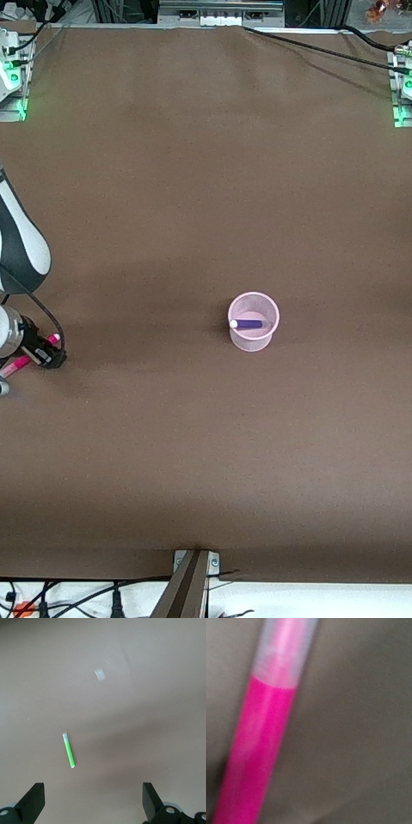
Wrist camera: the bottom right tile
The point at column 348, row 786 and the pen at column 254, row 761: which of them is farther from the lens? point at column 348, row 786
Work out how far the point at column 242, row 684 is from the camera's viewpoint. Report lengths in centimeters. 14
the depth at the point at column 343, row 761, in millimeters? 151
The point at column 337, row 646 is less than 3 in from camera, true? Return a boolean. False
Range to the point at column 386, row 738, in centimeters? 15
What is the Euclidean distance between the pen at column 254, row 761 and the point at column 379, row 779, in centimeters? 5
